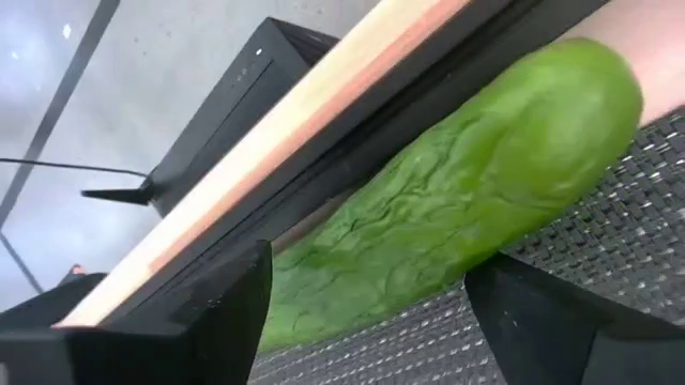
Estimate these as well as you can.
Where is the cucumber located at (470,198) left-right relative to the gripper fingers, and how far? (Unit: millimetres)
24 right
